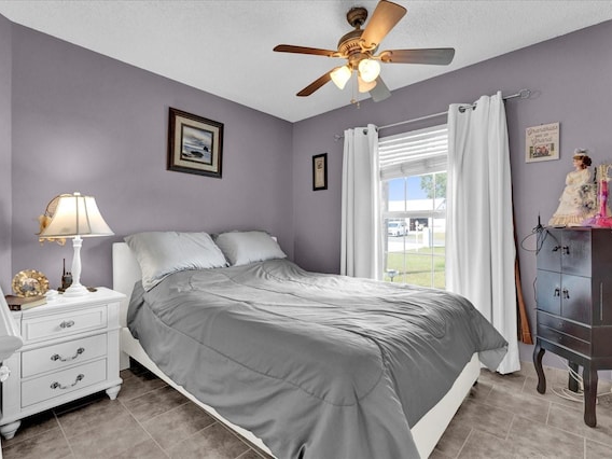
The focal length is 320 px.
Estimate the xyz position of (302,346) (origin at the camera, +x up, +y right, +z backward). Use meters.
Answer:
(-0.46, -0.01, -1.27)

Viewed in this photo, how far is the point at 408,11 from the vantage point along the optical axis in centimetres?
209

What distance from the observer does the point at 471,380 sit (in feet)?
6.59

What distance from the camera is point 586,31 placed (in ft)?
7.42

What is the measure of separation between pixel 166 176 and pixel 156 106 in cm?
63

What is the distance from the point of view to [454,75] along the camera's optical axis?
287 centimetres

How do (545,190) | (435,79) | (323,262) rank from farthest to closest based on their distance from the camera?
(323,262) > (435,79) > (545,190)

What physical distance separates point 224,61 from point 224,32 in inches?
16.2

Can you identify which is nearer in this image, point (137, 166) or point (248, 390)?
point (248, 390)

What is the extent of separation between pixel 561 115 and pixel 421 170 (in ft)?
3.67

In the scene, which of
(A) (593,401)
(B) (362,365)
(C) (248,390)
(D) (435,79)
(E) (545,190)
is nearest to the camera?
(B) (362,365)

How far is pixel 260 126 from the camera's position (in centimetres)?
383

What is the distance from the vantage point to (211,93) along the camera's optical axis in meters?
3.31

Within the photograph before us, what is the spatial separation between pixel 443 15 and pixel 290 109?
77.3 inches

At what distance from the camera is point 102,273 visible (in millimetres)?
2603

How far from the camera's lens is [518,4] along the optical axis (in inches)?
80.3

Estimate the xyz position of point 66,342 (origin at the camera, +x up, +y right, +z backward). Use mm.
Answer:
(-670, -1428, -1931)

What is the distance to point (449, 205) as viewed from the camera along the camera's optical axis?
2.80 metres

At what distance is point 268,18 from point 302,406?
228 centimetres

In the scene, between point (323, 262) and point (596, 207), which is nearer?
point (596, 207)

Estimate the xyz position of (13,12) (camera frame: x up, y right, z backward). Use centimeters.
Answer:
(140, -188, -209)

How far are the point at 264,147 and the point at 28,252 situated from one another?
2451mm

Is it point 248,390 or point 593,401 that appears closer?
point 248,390
